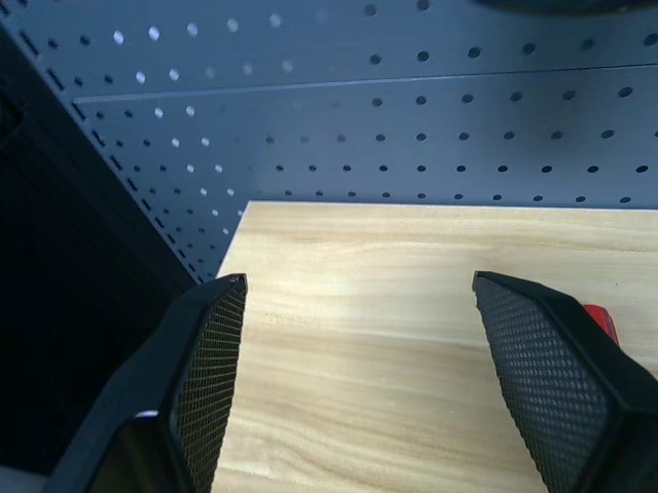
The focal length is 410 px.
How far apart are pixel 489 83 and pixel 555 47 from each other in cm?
3.3

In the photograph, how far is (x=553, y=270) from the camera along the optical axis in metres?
0.234

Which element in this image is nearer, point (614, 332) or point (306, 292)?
point (614, 332)

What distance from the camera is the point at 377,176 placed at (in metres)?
0.284

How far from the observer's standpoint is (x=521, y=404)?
0.081 metres

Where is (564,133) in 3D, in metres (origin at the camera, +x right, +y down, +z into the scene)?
(0.131, -0.064, 0.222)

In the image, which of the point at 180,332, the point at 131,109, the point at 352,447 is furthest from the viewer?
the point at 131,109

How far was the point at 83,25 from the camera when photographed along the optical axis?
0.247 meters

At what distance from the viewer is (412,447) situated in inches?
7.64

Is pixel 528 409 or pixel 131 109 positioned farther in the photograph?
pixel 131 109

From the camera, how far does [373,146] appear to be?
0.264 meters

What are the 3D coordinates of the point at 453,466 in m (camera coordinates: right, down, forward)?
(0.058, 0.100, 0.185)

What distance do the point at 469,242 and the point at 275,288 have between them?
131mm

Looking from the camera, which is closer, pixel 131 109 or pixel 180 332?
pixel 180 332

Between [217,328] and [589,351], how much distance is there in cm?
6.5

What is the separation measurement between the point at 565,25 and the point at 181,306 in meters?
0.204

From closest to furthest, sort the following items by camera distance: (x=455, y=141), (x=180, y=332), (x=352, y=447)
1. (x=180, y=332)
2. (x=352, y=447)
3. (x=455, y=141)

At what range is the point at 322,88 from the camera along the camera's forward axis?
9.45 inches

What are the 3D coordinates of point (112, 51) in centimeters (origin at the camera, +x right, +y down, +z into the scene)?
(-13.8, -12.7, 25.7)

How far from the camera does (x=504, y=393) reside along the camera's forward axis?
0.091 m

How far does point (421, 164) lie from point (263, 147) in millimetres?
111

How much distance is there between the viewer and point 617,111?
20.5cm

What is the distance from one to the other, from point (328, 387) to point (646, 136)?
0.216 m
